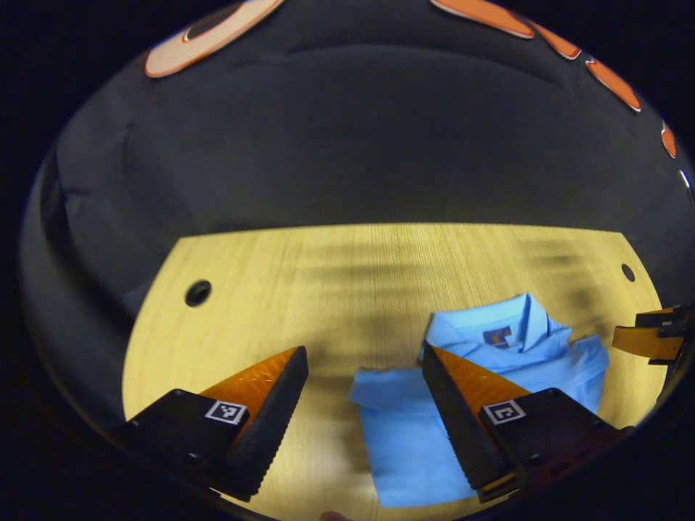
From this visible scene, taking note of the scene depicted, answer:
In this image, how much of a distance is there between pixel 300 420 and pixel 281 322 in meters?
0.137

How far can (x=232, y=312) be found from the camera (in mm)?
287

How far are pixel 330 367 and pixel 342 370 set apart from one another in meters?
0.013

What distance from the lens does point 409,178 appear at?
31.1cm

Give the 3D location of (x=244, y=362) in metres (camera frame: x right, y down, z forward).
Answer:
(-0.128, 0.139, 0.236)

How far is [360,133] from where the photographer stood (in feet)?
0.850

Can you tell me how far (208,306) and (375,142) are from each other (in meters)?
0.353

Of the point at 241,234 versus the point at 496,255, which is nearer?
the point at 496,255

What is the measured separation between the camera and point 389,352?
0.767ft

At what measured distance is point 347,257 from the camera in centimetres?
33.8

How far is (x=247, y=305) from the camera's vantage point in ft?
0.964

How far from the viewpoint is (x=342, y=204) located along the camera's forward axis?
1.169ft

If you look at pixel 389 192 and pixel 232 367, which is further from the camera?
pixel 389 192

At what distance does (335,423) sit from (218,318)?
217 mm

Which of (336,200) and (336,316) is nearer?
(336,316)

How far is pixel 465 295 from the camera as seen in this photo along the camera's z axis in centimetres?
27.2

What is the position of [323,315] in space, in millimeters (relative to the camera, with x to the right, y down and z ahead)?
(-30, 76, 275)

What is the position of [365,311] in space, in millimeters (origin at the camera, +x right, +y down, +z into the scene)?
(21, 70, 273)

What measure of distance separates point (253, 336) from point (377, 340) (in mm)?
154

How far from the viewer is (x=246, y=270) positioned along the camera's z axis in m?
0.338

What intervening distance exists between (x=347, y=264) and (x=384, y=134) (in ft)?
0.690
